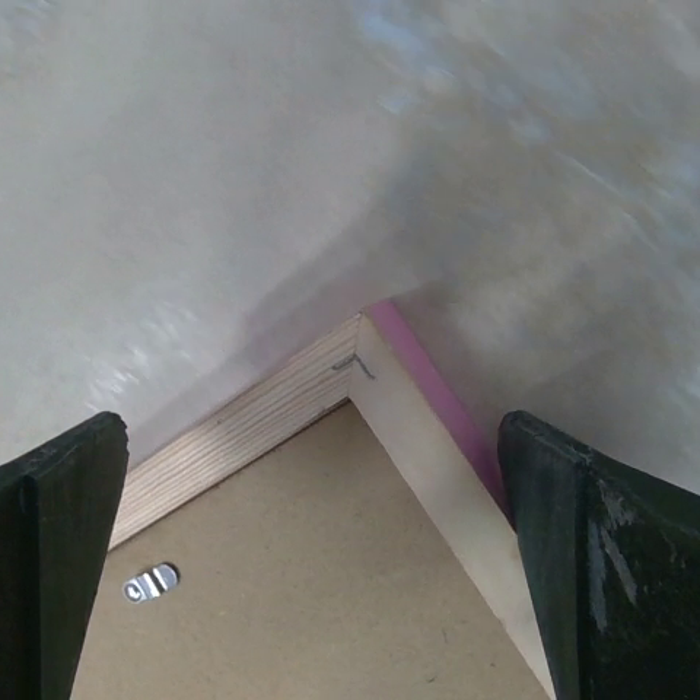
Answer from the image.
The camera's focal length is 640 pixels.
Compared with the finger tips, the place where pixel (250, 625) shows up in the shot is lower.
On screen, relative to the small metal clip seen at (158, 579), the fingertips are higher.
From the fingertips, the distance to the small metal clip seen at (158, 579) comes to 0.081 m.
